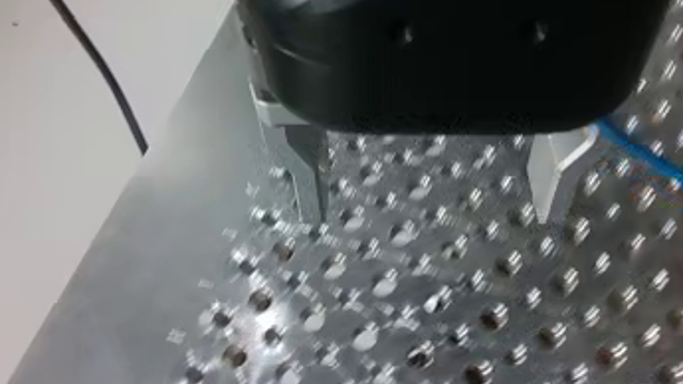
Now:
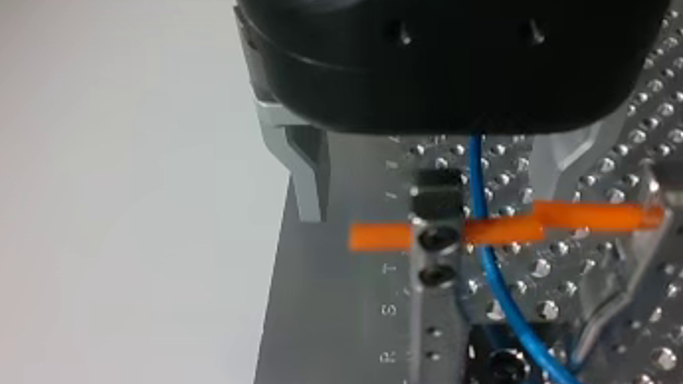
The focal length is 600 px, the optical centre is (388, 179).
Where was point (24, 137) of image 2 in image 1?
out of view
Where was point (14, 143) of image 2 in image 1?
out of view
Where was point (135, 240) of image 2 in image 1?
out of view
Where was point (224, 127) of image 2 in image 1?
out of view
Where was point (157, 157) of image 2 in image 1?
out of view
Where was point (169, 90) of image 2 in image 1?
out of view
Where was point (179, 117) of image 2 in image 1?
out of view
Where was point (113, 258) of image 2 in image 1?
out of view
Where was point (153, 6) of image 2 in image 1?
out of view
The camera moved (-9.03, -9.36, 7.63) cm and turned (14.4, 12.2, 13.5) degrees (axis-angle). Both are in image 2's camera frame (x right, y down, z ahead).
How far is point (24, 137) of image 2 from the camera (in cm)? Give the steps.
In image 1: out of view, so can't triangulate
Depth by eye ≈ 32.6 cm
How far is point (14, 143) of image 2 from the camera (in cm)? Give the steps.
In image 1: out of view, so can't triangulate
Depth by eye ≈ 32.3 cm
